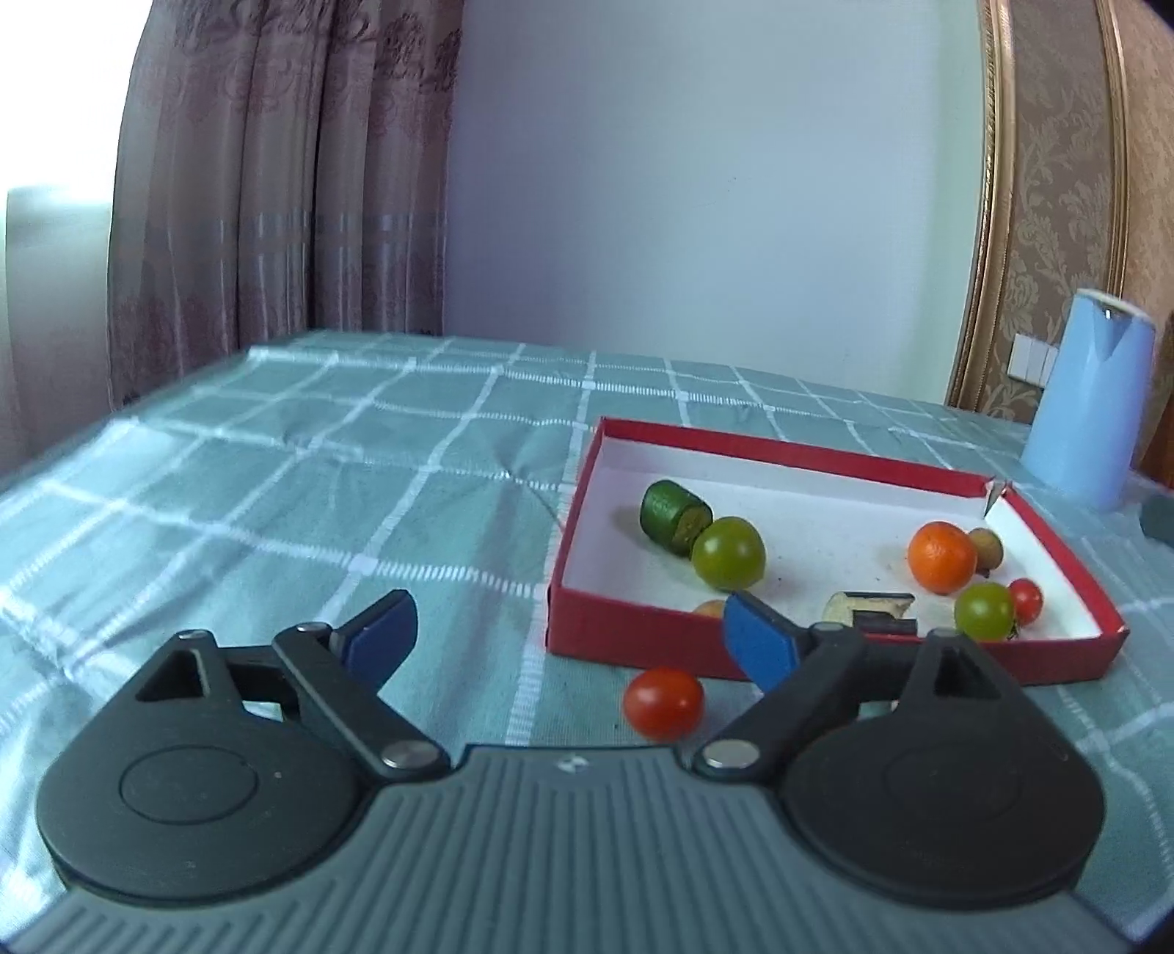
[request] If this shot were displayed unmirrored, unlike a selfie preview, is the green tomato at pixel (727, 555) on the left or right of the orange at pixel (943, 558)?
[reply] left
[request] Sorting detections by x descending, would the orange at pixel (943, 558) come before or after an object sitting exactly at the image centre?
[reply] before
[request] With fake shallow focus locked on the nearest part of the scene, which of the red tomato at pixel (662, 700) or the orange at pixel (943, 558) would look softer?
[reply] the orange
